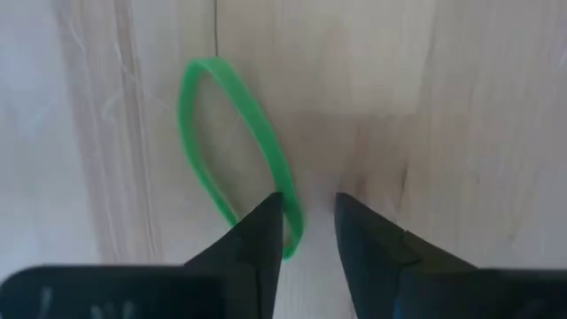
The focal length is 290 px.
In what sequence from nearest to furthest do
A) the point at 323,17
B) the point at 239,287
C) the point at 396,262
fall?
the point at 239,287 → the point at 396,262 → the point at 323,17

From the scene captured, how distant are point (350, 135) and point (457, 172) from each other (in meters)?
0.042

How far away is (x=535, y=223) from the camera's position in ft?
0.357

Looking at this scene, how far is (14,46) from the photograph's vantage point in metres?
0.092

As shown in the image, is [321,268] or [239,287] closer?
[239,287]

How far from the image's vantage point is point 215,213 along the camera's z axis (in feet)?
0.363

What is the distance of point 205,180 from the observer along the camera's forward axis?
10.5cm

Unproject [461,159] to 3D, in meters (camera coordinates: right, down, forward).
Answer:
(0.063, 0.000, 0.101)

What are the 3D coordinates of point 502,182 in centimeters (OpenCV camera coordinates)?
(8.0, 0.9, 10.3)

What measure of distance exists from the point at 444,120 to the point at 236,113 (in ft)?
0.230

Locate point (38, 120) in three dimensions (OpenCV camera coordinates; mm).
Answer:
(-85, -13, 100)

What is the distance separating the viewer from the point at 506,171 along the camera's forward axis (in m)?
0.102

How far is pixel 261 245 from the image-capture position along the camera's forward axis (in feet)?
0.214

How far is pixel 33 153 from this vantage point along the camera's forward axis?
0.342ft

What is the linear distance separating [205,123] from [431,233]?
9.5 cm

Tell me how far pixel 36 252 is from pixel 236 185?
0.092 meters

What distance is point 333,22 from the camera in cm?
8.7

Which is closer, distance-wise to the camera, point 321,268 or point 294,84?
point 294,84

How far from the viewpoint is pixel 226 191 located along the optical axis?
107 millimetres

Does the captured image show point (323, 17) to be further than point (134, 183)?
No

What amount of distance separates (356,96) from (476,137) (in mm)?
44

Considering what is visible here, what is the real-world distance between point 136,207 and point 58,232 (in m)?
0.037

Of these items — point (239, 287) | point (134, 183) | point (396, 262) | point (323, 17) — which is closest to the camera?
point (239, 287)
